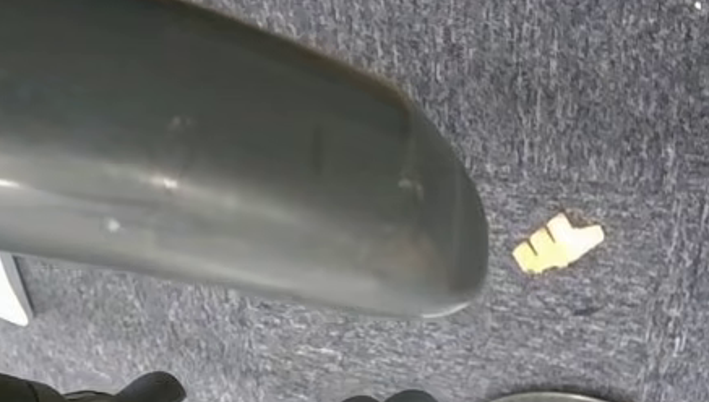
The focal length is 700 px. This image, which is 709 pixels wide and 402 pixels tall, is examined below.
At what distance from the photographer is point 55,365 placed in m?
1.120

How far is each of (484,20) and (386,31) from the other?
84 millimetres

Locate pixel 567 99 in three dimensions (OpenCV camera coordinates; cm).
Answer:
(16.8, -8.0, 59.9)

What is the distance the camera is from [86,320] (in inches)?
39.91

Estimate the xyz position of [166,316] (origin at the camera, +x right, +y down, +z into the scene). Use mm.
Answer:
(-261, 161, 935)

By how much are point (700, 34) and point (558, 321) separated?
0.287 meters

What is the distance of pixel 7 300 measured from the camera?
102.9cm

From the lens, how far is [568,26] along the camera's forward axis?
57.3 centimetres

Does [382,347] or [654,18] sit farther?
[382,347]

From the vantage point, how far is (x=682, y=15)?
54.2cm

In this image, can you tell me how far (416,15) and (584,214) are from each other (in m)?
0.226

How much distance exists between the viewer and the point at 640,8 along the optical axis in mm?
549

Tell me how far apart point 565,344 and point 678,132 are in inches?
9.36

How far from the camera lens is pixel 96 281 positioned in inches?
38.12

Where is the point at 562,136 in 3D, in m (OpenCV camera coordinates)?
(0.169, -0.052, 0.615)

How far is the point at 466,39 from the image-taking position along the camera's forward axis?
23.91 inches

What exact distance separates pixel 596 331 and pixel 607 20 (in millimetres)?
292

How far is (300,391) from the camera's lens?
90.2cm

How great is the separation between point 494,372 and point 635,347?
5.68 inches
